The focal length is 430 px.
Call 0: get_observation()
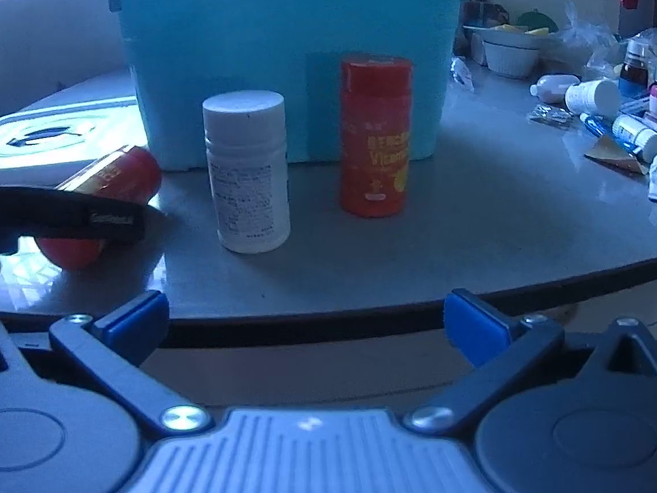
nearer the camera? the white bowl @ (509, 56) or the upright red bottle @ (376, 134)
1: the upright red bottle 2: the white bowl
1
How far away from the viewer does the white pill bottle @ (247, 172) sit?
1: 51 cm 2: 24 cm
2
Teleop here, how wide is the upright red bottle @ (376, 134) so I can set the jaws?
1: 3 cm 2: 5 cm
2
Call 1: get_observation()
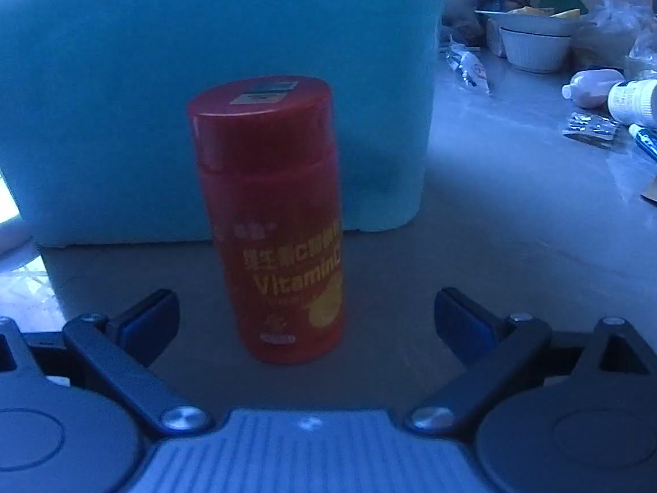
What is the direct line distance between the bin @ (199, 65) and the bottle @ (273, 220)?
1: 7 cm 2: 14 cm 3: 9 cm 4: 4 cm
3
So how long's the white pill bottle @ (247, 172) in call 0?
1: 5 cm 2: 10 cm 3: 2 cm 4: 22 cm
2
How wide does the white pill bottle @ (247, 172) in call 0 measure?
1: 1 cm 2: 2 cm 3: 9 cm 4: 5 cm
4
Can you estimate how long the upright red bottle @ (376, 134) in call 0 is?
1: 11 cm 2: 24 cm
1
